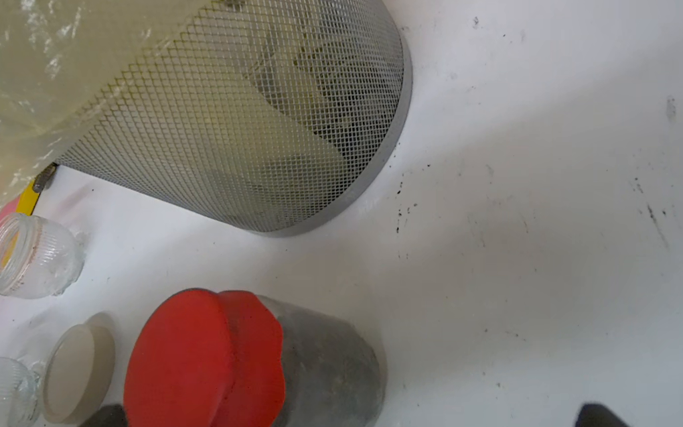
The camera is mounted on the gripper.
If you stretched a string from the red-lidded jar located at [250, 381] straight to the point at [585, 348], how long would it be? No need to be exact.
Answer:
roughly 16 centimeters
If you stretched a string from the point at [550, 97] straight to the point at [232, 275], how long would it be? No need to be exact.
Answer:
roughly 27 centimeters
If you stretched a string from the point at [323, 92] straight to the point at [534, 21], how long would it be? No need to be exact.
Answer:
roughly 15 centimeters
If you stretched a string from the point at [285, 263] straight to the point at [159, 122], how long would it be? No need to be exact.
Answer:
roughly 16 centimeters
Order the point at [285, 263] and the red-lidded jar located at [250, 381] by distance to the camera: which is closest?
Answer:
the red-lidded jar located at [250, 381]
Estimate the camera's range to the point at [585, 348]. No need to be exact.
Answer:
roughly 22 centimeters
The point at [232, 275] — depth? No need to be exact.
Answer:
roughly 37 centimeters
